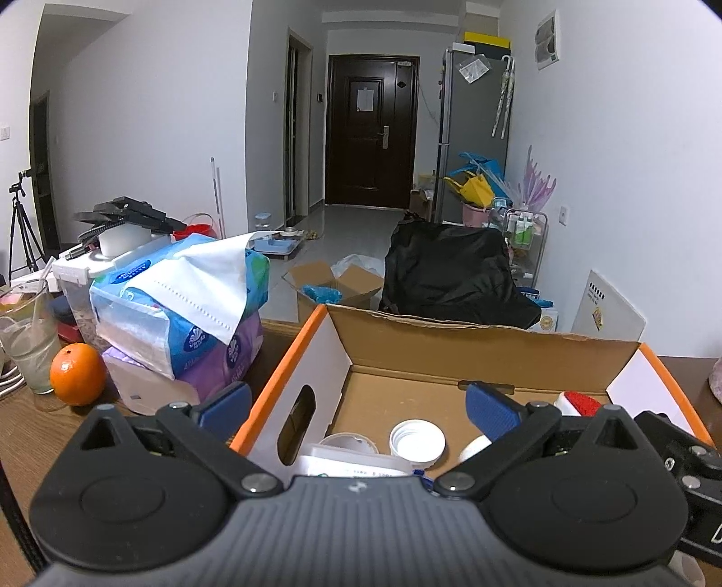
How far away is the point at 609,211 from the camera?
0.991m

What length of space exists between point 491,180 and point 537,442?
2.359 metres

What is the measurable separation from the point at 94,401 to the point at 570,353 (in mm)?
463

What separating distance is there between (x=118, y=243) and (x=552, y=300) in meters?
1.707

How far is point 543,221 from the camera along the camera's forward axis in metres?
1.580

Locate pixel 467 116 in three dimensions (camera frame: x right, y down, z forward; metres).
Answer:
(0.847, -1.454, 2.292)

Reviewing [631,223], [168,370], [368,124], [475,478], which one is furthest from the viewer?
[368,124]

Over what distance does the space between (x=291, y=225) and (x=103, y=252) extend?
3.296 m

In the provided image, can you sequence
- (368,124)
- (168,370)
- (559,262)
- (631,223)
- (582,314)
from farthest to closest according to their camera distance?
(368,124) > (559,262) > (582,314) > (631,223) > (168,370)

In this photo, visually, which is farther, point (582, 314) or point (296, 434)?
point (582, 314)

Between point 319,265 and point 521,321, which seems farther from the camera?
point 319,265

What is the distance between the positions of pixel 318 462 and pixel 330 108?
456.8 centimetres

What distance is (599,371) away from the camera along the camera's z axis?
0.895 ft

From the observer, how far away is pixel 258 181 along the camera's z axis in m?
2.534

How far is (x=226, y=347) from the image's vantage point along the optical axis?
0.264 metres

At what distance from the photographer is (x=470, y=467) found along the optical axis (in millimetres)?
64

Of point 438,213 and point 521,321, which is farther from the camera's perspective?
point 438,213

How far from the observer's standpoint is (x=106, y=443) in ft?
0.231

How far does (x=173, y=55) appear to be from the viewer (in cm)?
183.9

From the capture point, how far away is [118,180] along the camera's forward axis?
7.708 ft

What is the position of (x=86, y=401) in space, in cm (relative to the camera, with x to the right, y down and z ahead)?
(-25.7, 9.5, 22.8)

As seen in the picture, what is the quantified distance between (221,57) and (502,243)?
231.8 cm

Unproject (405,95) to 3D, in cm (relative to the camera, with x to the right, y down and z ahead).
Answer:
(57.7, -261.6, 370.2)
